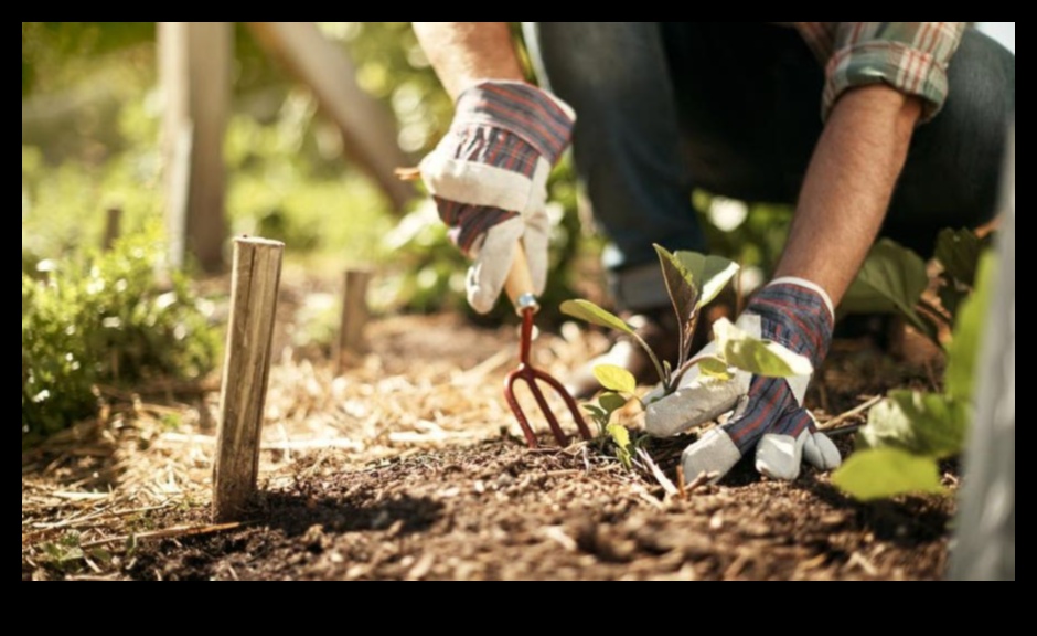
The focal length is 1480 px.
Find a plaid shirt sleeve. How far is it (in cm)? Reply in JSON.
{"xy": [886, 57], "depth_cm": 128.7}
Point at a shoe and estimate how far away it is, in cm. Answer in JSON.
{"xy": [632, 351], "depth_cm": 155.0}
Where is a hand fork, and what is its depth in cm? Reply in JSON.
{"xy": [526, 368], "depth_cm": 125.7}
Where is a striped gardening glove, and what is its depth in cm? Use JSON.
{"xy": [498, 180], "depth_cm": 126.1}
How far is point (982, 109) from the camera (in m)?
1.44
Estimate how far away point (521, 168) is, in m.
1.28
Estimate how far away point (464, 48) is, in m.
1.37
